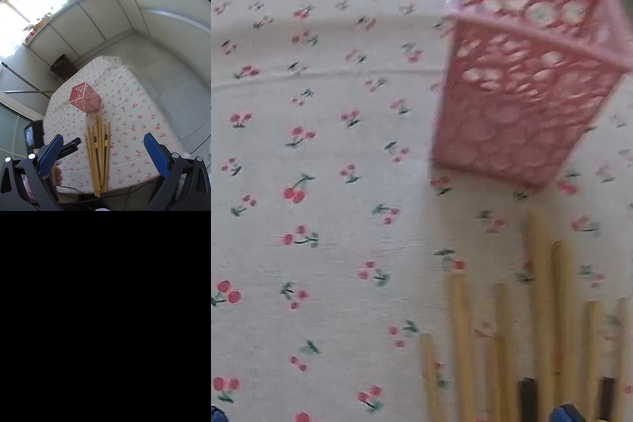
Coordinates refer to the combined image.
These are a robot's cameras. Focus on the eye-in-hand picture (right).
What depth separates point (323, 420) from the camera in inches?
6.13

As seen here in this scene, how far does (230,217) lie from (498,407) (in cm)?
16.1

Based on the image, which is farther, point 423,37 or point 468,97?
point 423,37

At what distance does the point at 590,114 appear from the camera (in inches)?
6.64

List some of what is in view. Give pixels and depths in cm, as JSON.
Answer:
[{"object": "pink perforated square holder", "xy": [526, 85], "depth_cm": 16.2}]

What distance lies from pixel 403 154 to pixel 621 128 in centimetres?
15.6

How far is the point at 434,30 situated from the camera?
10.98 inches

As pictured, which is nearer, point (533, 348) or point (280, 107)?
point (533, 348)

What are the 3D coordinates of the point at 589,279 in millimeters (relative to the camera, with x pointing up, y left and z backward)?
(-33, -89, -203)

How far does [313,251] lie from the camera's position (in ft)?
0.63

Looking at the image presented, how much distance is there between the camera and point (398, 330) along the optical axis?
179 mm

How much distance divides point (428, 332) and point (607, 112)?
0.660ft

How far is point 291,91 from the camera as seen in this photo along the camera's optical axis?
24.4 centimetres

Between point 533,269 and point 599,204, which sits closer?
point 533,269

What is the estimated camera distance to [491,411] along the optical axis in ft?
0.54

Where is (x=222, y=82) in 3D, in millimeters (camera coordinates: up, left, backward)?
(92, 129, -245)

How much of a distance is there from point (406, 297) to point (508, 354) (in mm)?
54

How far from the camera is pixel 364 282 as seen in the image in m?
0.19
